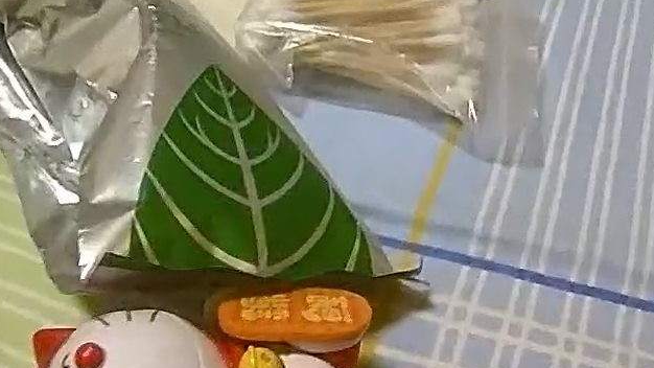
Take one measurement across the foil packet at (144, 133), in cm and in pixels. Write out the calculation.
True size ≈ 7.0 cm
Opposite edges: (28, 227), (239, 57)
Size in pixels = √((239 − 28)² + (227 − 57)²) = 271 px
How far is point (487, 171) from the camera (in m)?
0.211
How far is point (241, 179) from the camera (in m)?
0.178
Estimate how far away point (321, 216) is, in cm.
18.4
